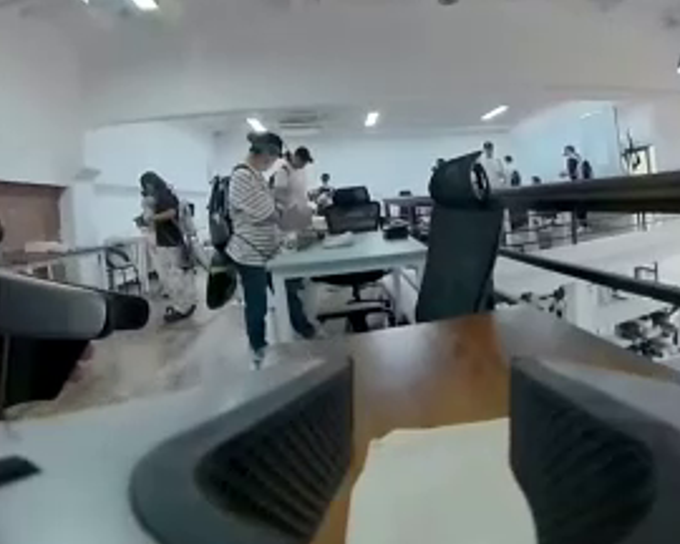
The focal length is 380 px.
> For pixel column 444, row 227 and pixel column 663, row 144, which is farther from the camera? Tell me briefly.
Looks like pixel column 663, row 144.
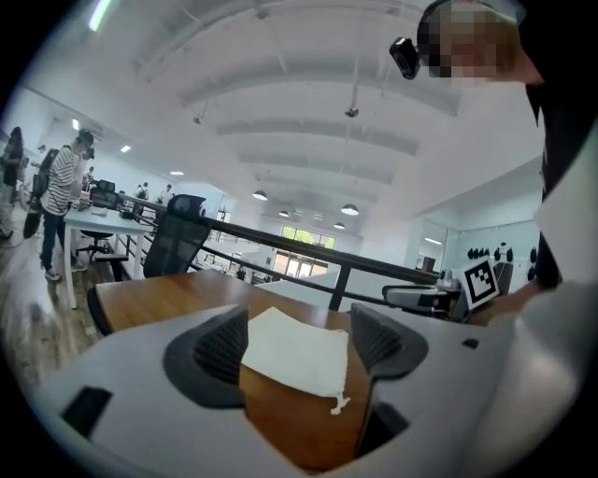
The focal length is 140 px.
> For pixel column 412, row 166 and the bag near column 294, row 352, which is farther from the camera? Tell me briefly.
Looks like pixel column 412, row 166.
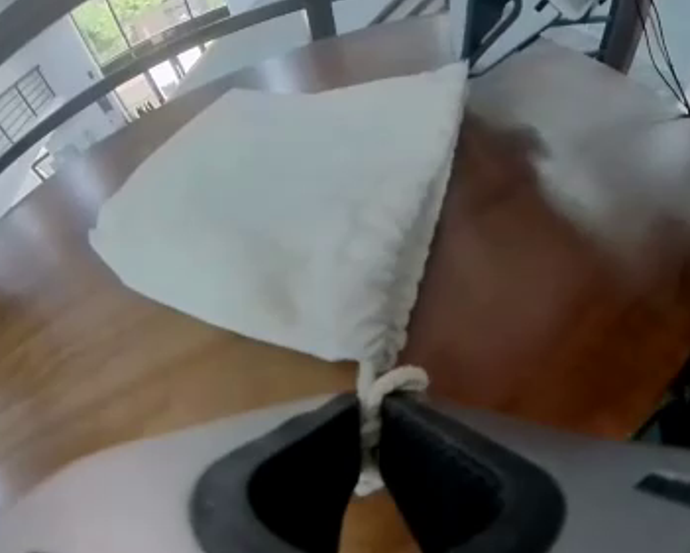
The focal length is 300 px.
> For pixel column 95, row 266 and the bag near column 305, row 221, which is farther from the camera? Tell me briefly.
Looks like pixel column 95, row 266.
